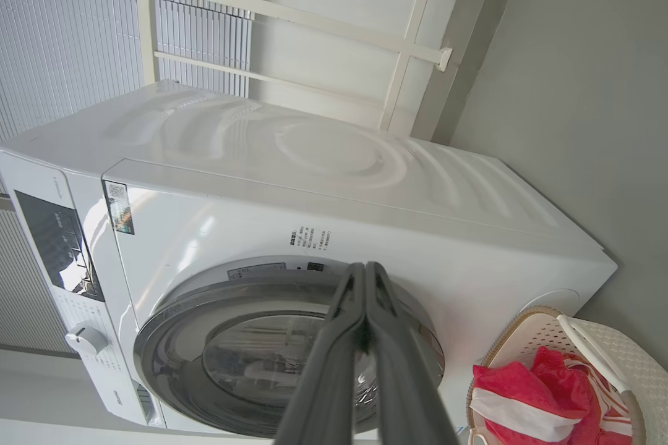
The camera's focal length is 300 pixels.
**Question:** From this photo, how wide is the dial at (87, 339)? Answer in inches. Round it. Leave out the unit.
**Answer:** 2

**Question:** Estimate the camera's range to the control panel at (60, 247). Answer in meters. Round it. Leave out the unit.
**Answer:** 0.37

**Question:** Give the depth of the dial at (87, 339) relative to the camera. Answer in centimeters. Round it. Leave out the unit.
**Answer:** 44

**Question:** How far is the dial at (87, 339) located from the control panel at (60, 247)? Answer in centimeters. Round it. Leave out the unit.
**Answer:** 17

